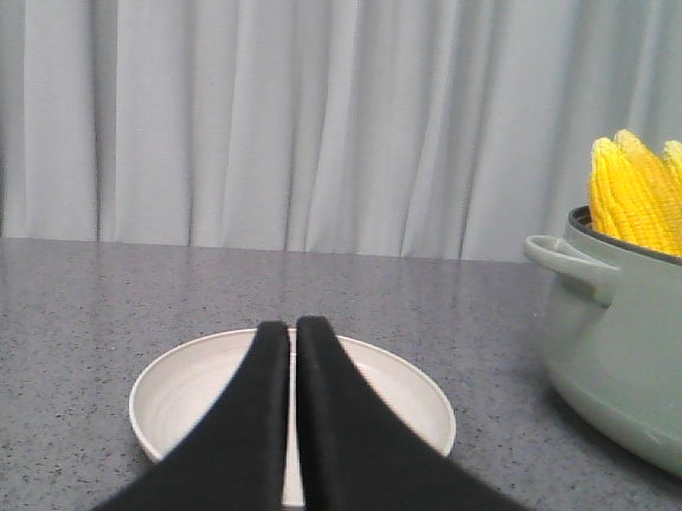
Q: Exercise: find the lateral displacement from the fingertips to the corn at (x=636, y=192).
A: right by 25 cm
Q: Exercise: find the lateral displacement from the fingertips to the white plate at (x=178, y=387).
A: left by 7 cm
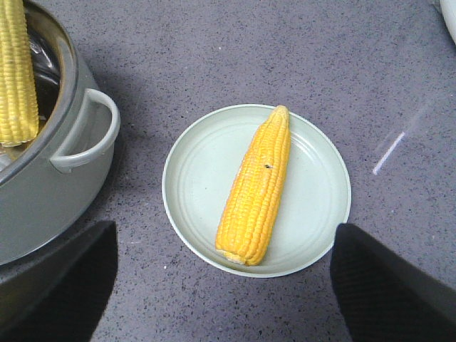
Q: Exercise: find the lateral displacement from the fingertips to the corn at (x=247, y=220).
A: right by 2 cm
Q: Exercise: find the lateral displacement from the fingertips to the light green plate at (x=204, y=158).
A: left by 2 cm
